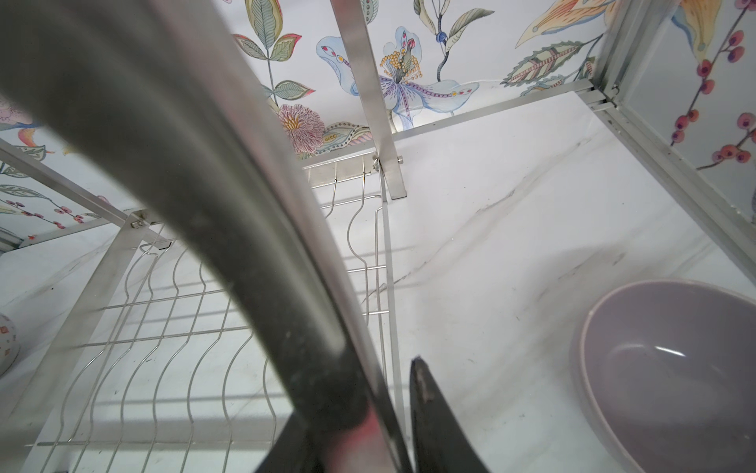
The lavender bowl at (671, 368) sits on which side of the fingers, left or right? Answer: Right.
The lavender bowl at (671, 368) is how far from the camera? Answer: 17.6 cm.
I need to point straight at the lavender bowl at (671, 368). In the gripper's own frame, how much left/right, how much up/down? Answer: Right: 20.4 cm and down: 7.3 cm.
